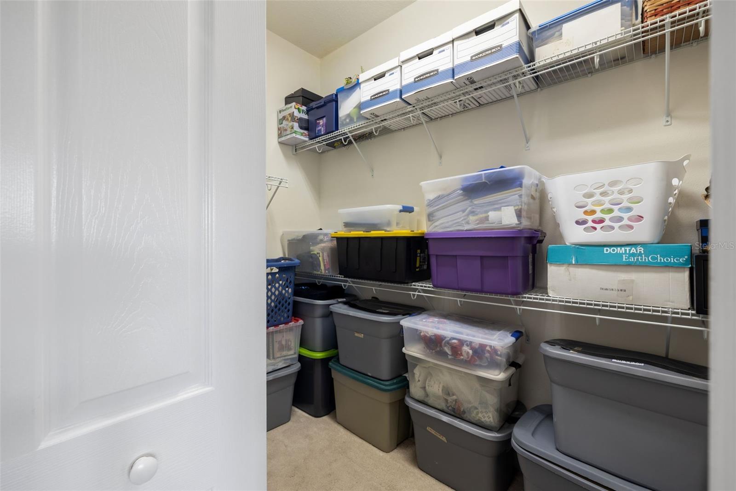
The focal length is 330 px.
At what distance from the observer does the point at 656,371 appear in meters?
1.02

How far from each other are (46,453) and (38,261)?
8.4 inches

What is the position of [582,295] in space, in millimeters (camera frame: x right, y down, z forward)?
(797, 184, 1225)

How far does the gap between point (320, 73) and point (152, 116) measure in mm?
2607

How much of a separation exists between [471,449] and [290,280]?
1.29 m

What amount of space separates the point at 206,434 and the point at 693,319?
161cm

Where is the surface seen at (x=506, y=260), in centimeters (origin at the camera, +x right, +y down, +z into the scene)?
(58, 6, 138)

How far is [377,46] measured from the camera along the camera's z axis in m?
2.29

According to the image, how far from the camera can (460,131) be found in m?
1.94

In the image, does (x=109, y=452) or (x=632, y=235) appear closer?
(x=109, y=452)

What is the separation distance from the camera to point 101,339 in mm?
418

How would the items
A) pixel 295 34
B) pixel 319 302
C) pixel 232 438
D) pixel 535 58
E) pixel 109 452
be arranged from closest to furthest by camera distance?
pixel 109 452
pixel 232 438
pixel 535 58
pixel 319 302
pixel 295 34

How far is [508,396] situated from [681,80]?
1.47m

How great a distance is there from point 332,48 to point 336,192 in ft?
3.69

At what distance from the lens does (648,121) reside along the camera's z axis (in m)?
1.37

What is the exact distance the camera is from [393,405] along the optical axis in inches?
67.8

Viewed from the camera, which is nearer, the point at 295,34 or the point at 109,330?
the point at 109,330

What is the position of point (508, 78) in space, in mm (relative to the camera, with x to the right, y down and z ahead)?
(629, -751, 1479)

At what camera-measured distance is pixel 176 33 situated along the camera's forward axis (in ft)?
1.60

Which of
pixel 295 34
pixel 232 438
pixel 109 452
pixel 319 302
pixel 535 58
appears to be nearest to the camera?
pixel 109 452

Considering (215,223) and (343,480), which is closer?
(215,223)

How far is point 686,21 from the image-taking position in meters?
1.14

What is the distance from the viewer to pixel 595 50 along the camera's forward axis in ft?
4.22
